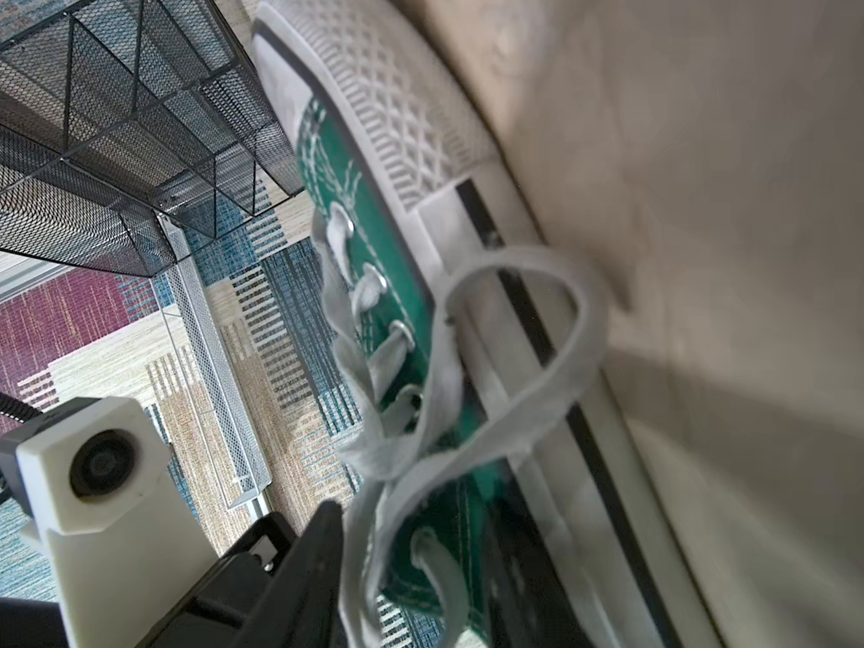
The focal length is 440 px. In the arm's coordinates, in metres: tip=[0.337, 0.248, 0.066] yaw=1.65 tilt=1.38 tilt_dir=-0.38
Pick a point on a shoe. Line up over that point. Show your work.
Shoe: at (388, 268)
Spot straight below the gripper: (407, 526)
Gap right in the picture ≈ -0.050 m
Gap up in the picture ≈ -0.005 m, ignoring height (the point only appears above the landing spot because of the viewpoint)
Picture right, in the arm's axes = (cos(yaw), sin(yaw)) = (cos(1.65), sin(1.65)) = (-0.079, 0.997)
Picture up, in the arm's axes = (-sin(yaw), cos(yaw)) = (-0.997, -0.079)
Move = gap right * picture right + gap up * picture up = -0.050 * (-0.079, 0.997) + (-0.005) * (-0.997, -0.079) = (0.009, -0.049) m
Goal = tip + move = (0.337, 0.248) + (0.009, -0.049) = (0.346, 0.199) m
Distance to move = sqrt(0.009^2 + (-0.049)^2) = 0.050 m
Already lined up (within 0.02 m)? 0.050 >= 0.02, so no
